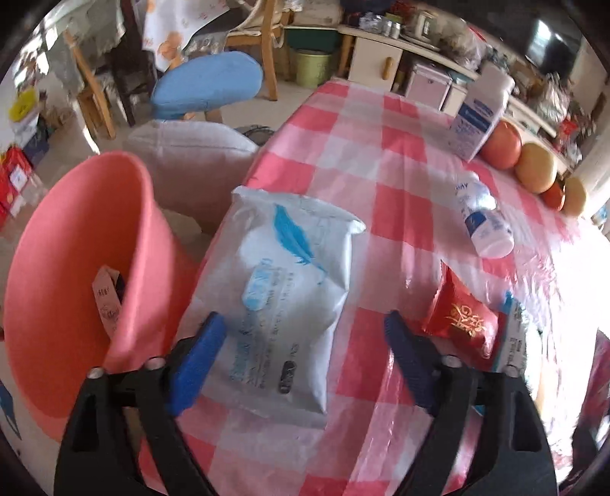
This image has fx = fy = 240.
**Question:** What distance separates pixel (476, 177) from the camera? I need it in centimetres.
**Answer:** 18.1 cm

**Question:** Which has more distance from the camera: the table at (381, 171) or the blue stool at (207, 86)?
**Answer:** the blue stool

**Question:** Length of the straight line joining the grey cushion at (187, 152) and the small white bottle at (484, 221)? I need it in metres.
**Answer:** 0.285 m

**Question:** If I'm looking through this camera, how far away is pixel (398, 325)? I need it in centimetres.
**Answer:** 9.4 cm

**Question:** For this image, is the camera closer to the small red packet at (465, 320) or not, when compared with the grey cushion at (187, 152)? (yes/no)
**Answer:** yes

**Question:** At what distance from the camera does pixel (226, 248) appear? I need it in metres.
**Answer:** 0.128 m

